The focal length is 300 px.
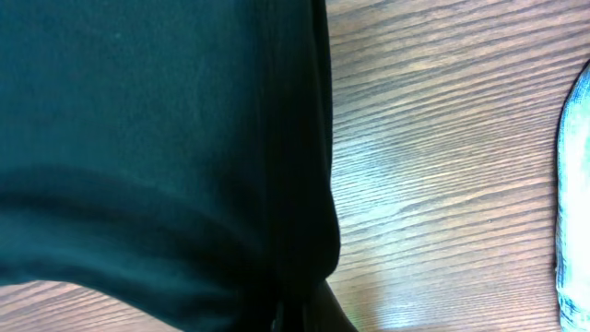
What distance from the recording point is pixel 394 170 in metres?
0.200

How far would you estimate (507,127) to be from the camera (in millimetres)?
181

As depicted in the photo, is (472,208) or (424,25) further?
(472,208)

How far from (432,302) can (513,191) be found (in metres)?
0.127

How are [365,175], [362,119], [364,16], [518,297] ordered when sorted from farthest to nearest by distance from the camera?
[518,297]
[365,175]
[362,119]
[364,16]

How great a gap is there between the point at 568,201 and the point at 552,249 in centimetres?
5.7

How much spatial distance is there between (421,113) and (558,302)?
234mm

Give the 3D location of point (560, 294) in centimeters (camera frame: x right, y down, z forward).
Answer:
(22.0, 10.6, 24.3)

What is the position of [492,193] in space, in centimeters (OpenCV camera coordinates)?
(13.9, 2.0, 20.6)

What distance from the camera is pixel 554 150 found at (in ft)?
0.615

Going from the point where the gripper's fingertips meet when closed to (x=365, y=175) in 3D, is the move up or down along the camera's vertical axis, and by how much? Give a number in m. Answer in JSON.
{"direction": "up", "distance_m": 0.027}

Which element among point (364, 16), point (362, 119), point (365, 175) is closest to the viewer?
point (364, 16)

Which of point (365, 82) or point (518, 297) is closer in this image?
point (365, 82)

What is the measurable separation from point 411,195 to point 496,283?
5.07 inches

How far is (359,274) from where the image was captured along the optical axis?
25.4 cm

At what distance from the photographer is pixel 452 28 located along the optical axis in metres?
0.154

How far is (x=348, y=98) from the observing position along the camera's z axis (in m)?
0.176

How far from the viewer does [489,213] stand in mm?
215

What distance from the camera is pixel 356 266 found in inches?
9.79

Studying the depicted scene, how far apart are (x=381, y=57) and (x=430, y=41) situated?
0.087 ft

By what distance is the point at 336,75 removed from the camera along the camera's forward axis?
0.169 meters

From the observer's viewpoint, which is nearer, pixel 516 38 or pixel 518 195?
pixel 516 38

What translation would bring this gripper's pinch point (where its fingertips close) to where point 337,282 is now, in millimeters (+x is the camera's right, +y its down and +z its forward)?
(40, 68, 165)

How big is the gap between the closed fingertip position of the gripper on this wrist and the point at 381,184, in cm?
12.9

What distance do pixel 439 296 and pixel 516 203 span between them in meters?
0.109

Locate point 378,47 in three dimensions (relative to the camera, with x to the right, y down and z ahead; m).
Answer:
(0.046, -0.063, 0.160)
